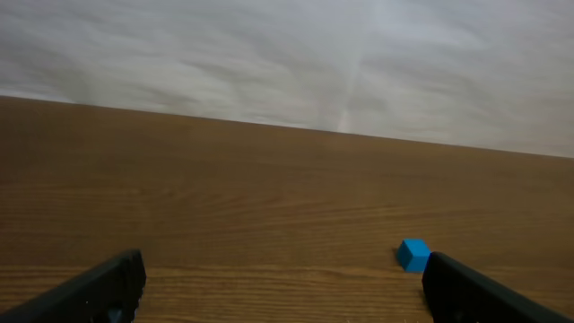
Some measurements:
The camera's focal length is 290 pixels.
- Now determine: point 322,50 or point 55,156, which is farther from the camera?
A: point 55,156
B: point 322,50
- B
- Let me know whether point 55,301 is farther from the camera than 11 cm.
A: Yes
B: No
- B
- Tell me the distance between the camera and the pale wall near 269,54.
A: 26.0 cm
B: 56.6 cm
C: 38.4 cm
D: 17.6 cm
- B
